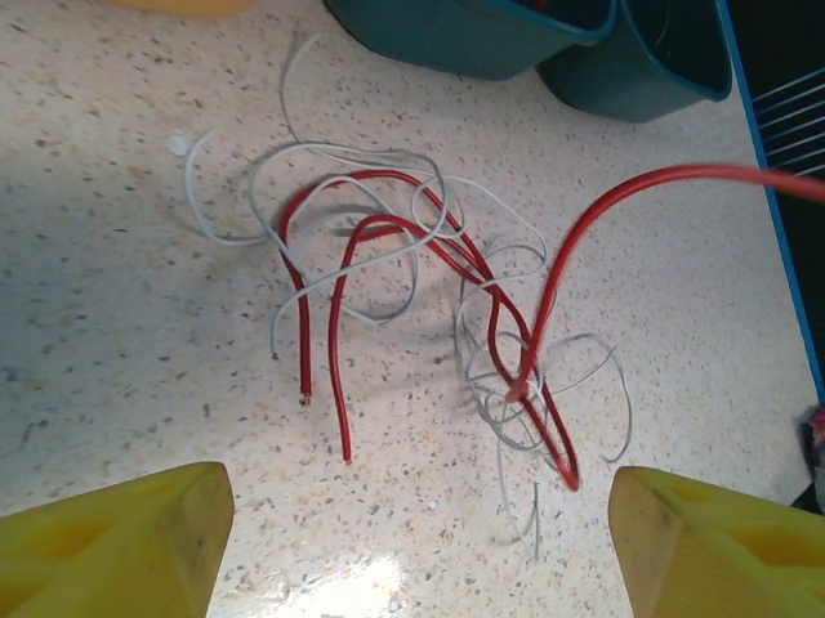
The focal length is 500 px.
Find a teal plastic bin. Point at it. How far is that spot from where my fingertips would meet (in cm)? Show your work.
Where the fingertips would meet: pixel (419, 492), depth: about 9.3 cm
Teal plastic bin: pixel (485, 39), depth: about 22.9 cm
Ahead = object depth - fingertip depth = 22.9 - 9.3 = 13.6 cm
Right of the fingertips: about 3.2 cm
Down from the fingertips: about -15.8 cm
Total distance = sqrt(ahead^2 + right^2 + down^2) = sqrt(13.6^2 + 3.2^2 + (-15.8)^2) = 21.1 cm
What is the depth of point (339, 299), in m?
0.202
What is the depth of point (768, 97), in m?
0.629
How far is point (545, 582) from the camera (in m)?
0.247
